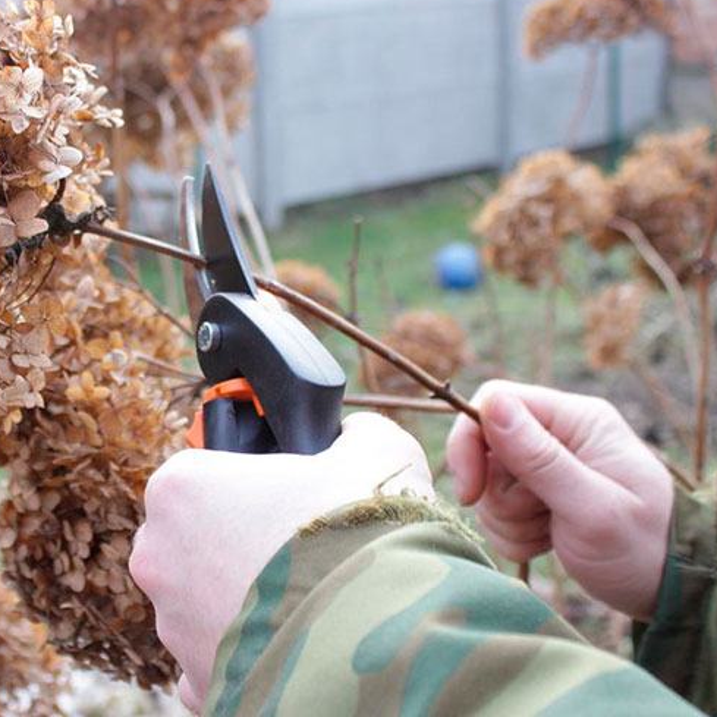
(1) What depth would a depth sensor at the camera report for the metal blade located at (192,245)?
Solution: approx. 72.4 centimeters
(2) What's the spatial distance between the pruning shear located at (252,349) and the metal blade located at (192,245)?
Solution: approx. 6.7 centimeters
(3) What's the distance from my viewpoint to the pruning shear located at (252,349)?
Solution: approx. 67.1 centimeters
